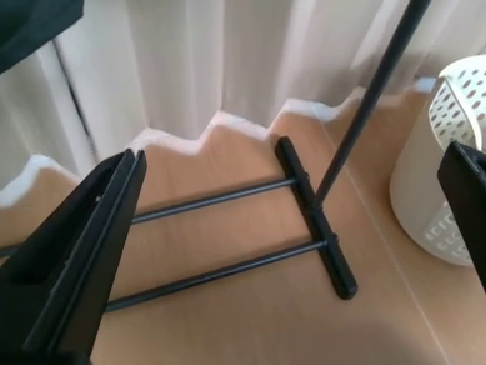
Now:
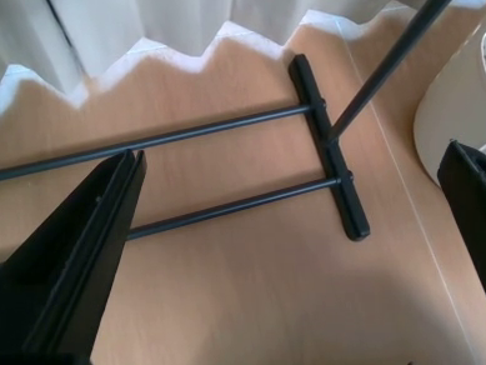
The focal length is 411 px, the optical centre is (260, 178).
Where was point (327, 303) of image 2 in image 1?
[323, 359]
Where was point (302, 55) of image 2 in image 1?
[286, 137]
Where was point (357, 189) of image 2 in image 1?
[343, 249]
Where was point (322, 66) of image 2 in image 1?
[304, 145]
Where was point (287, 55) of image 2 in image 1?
[273, 138]
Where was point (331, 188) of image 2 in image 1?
[319, 250]
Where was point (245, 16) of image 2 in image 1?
[234, 105]
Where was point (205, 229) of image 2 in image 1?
[204, 292]
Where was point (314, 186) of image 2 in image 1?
[303, 249]
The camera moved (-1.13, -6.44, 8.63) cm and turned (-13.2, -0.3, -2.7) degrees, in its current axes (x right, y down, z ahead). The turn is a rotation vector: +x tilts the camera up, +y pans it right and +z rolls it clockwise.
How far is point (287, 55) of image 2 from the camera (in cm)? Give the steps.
Same point in image 1: (273, 138)
Lens distortion: small
Corrected for the turn = (273, 138) rotated by (13.2, 0.3, 2.7) degrees = (280, 39)
Parallax in y = 39 - 55 = -16 px
Pixels from centre = 39 - 178 = -139 px
Depth = (focal length * move down - pixels from centre * move ahead) / parallax = (411 * (-6.44) - (-139) * 8.63) / (-16) = (-2646.84 - (-1199.57)) / (-16) = -1447.27 / (-16) = 90.5 cm
